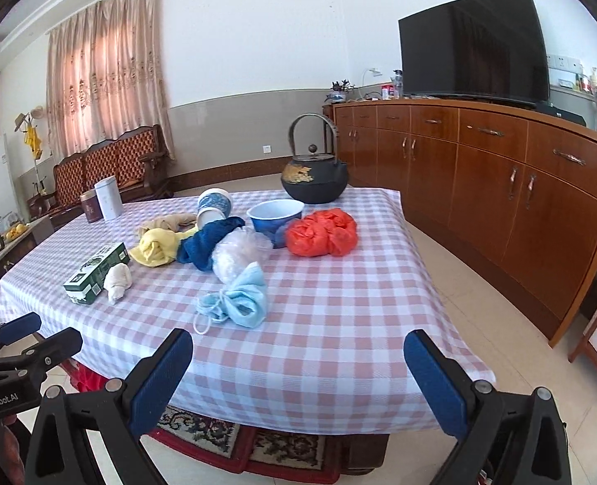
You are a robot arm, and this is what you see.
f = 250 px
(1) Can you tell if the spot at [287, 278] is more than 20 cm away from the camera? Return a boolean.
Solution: True
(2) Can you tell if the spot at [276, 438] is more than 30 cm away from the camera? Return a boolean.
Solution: True
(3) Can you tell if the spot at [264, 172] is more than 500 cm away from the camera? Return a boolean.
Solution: False
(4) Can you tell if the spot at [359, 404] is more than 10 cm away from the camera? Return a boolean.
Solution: True
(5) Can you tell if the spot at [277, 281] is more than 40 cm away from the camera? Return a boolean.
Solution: False
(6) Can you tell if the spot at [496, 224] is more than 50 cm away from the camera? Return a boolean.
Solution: True
